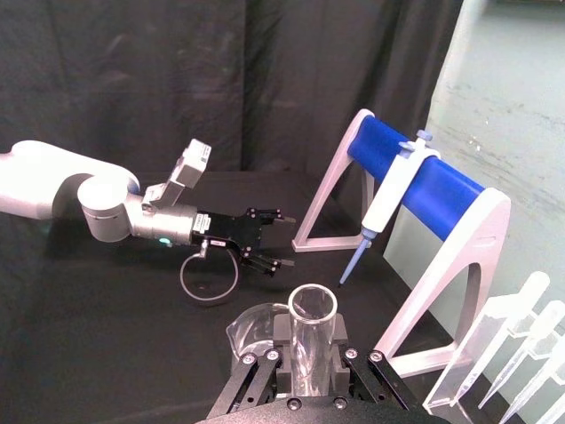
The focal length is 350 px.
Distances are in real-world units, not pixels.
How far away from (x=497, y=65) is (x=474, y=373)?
665 mm

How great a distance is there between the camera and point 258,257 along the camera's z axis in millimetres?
490

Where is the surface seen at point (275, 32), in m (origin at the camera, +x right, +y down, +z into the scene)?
(-0.015, -0.405, 0.787)

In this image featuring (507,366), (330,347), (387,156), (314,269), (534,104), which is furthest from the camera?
(534,104)

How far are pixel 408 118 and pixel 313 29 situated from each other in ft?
1.104

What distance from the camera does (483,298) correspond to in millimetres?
414

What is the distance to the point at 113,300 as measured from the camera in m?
0.508

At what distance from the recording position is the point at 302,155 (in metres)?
0.976

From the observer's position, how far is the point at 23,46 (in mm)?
686

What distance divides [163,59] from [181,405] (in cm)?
66.8

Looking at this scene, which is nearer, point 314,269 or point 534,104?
point 314,269

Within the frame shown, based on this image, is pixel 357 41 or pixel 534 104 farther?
pixel 357 41

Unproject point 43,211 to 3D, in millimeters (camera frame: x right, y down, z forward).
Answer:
(-311, -1, 449)

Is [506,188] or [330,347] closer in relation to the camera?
[330,347]

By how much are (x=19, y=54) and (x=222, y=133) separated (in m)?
0.431

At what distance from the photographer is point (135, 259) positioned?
0.589 metres

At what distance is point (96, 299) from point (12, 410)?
16.1 cm

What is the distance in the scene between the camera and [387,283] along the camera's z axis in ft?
2.065

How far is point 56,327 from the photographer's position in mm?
455

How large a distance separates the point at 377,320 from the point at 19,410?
46.7 cm

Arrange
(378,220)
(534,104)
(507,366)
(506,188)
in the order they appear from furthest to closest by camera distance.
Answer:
(506,188)
(534,104)
(378,220)
(507,366)

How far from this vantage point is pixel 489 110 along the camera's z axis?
77.0 centimetres

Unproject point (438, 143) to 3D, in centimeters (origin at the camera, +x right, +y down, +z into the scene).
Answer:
(40.6, -17.8, 90.8)
